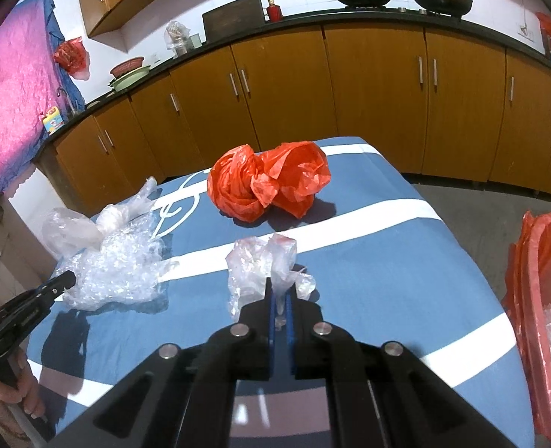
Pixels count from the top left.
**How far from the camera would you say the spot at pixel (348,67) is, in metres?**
0.679 metres.

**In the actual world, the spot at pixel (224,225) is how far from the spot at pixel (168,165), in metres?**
1.359 metres.

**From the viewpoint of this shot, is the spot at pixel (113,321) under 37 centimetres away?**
Yes.

